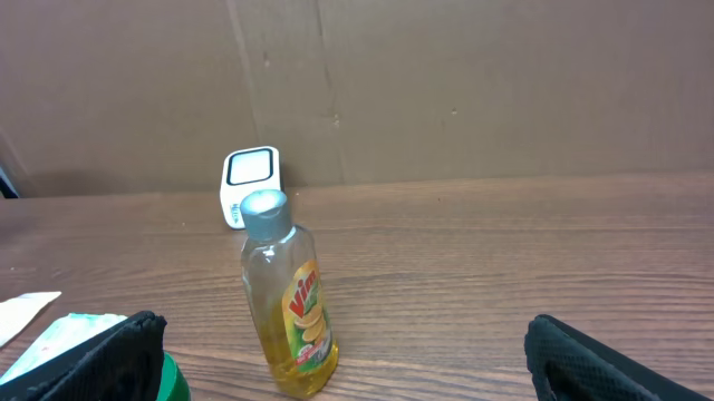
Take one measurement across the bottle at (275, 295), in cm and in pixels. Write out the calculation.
Physical span: about 5.1 cm
Edge pixels: (249, 301), (320, 285)
Span in pixels = sqrt((320 - 249)^2 + (301 - 285)^2) = 73 px
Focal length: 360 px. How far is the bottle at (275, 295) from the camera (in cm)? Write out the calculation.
Distance from the camera = focal length * physical span / span in pixels = 360 * 5.1 / 73 = 25.2 cm
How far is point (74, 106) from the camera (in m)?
0.72
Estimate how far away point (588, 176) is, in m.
0.56
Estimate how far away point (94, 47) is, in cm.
64.6
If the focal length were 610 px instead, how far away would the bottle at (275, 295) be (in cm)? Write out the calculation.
Distance from the camera = focal length * physical span / span in pixels = 610 * 5.1 / 73 = 42.6 cm
